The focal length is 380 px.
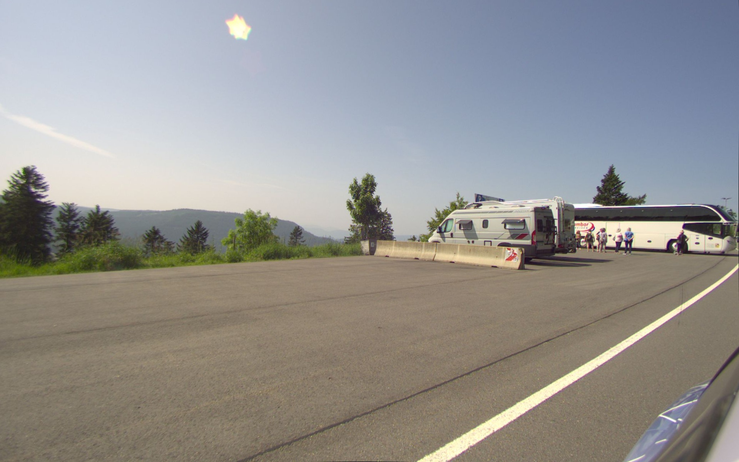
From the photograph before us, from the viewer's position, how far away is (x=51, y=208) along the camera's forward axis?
69.9 m

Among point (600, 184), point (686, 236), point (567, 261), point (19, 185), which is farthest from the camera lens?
point (19, 185)

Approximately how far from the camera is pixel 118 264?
1411 centimetres

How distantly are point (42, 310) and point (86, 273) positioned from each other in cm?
733

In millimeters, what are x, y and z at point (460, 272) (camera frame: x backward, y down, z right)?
(-12733, 1478, 3212)

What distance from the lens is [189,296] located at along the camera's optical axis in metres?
8.02

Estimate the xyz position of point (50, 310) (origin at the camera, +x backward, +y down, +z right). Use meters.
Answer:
(-6.58, 1.38, -5.41)

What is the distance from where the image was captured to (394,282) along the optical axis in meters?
10.4

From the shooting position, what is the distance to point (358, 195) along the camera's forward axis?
23.2 meters

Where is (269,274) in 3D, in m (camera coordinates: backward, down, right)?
(-11.51, 1.38, -2.87)

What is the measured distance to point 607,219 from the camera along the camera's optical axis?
30504 millimetres

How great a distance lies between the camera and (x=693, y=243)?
26.5 meters

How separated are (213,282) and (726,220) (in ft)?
104

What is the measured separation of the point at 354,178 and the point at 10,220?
72.1m

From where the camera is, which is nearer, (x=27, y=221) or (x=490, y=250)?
(x=490, y=250)

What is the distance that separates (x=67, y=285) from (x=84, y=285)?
1.61ft

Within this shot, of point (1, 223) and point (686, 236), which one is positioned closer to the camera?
point (686, 236)

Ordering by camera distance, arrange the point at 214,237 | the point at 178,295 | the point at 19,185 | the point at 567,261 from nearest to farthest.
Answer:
the point at 178,295 → the point at 214,237 → the point at 567,261 → the point at 19,185

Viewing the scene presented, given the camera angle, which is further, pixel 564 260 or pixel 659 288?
pixel 564 260

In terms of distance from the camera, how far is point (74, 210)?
72.6 m

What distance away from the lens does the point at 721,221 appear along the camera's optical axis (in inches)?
998

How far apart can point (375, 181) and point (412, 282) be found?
13489 mm

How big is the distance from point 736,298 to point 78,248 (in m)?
19.7
